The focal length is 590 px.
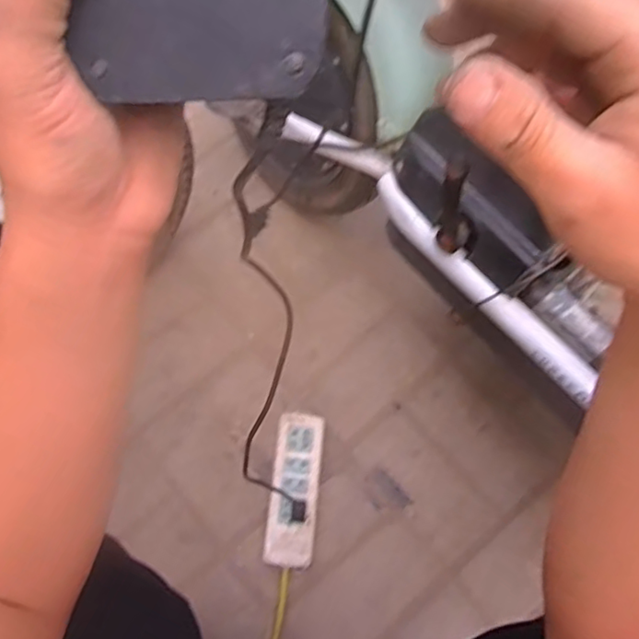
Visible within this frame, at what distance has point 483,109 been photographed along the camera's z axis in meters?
0.189

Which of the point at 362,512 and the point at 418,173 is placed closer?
the point at 418,173

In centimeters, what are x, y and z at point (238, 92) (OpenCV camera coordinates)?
(-2.6, -7.3, 18.8)

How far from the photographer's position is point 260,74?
186 mm

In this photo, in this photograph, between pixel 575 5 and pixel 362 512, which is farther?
pixel 362 512

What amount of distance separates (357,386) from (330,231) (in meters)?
0.240

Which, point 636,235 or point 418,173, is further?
point 418,173

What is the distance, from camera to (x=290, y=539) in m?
0.723

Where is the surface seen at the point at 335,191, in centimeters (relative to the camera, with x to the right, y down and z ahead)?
(2.1, -16.9, 78.4)

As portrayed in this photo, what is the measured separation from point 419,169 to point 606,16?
0.378 metres

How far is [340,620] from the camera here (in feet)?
2.365

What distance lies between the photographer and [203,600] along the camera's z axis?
0.724 metres

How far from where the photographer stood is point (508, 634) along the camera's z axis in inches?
16.31

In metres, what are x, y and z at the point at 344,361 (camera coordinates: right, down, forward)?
(0.035, 0.059, 0.830)

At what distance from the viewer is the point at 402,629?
0.717 m

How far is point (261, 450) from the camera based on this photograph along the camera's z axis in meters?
0.794

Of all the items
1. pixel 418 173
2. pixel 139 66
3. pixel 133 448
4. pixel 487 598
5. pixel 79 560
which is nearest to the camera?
pixel 139 66

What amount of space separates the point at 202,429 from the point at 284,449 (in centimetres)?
13.0

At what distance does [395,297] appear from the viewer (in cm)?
85.7

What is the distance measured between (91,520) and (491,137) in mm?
267

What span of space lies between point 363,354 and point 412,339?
0.073m

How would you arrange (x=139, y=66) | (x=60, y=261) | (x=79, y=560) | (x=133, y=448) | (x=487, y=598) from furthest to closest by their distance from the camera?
(x=133, y=448) > (x=487, y=598) > (x=79, y=560) > (x=60, y=261) > (x=139, y=66)

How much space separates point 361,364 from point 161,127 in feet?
2.055
